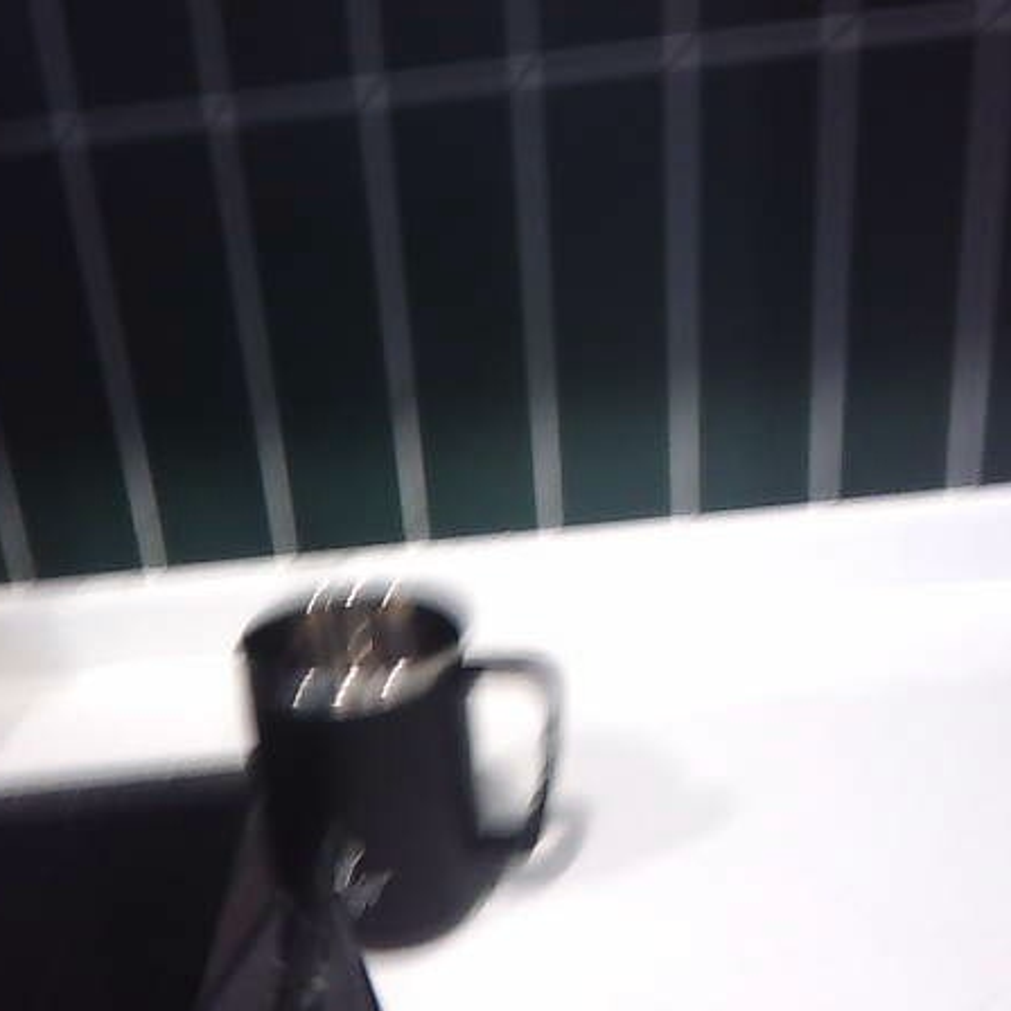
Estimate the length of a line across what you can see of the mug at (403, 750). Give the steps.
Physical size: about 12.7 cm
Endpoints: (398, 587), (409, 941)
Size in the image = sqrt((409 - 398)^2 + (941 - 587)^2) = 354 px
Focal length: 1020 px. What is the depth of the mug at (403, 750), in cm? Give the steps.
Depth = focal length * physical size / size in the image = 1020 * 12.7 / 354 = 36.6 cm
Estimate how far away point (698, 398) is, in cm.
56.7
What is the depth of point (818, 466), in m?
0.581
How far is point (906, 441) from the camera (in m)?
0.576
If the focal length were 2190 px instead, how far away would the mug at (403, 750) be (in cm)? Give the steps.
Depth = focal length * physical size / size in the image = 2190 * 12.7 / 354 = 78.6 cm
